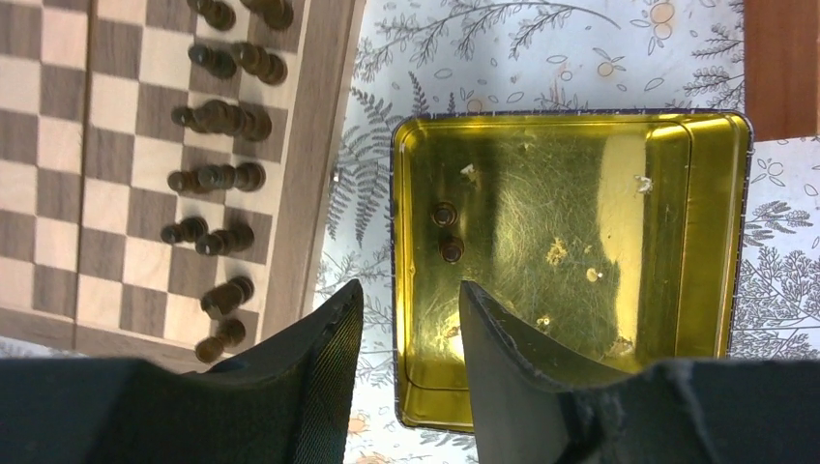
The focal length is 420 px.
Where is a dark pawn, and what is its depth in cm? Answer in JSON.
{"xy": [212, 58], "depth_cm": 21.8}
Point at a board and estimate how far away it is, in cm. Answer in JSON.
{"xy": [112, 285], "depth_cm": 26.0}
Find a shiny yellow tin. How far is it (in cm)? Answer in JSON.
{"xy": [573, 208], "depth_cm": 25.2}
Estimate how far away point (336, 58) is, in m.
0.230
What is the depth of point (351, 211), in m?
0.267
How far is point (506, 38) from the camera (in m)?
0.245
